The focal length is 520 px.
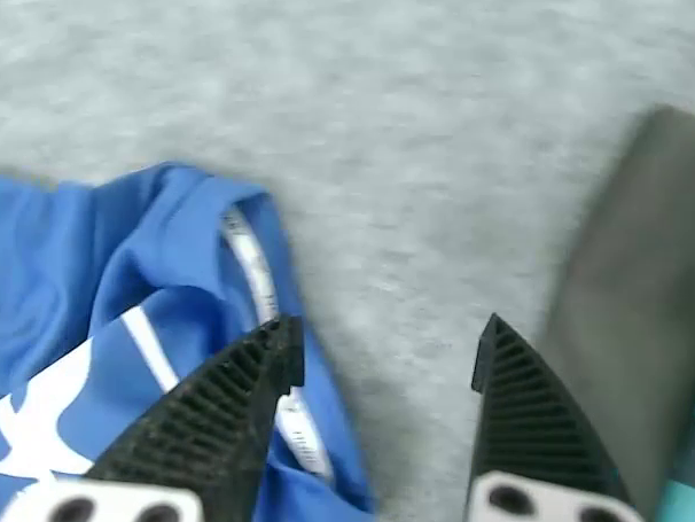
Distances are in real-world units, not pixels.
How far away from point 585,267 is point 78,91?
0.19 metres

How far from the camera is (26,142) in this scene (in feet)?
0.60

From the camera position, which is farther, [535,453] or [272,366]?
[272,366]

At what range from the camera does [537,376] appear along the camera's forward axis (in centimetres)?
10.7

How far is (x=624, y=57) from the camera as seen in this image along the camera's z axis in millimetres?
181

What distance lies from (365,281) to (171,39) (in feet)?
0.35

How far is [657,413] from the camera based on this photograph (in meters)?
0.17

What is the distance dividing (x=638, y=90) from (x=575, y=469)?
14.9 centimetres

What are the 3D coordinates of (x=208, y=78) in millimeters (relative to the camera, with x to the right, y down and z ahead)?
(-48, -63, 180)

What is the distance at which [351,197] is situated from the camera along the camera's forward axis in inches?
7.38

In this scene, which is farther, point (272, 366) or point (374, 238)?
point (374, 238)

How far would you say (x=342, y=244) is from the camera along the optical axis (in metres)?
0.19

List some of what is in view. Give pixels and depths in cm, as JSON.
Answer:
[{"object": "collar", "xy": [252, 255], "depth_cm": 17.2}]

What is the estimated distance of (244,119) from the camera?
0.18 m

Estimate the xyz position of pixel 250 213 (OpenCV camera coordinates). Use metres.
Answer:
(-0.033, -0.016, 0.178)

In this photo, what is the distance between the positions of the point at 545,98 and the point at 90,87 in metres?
0.16

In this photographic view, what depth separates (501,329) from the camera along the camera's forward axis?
0.12m
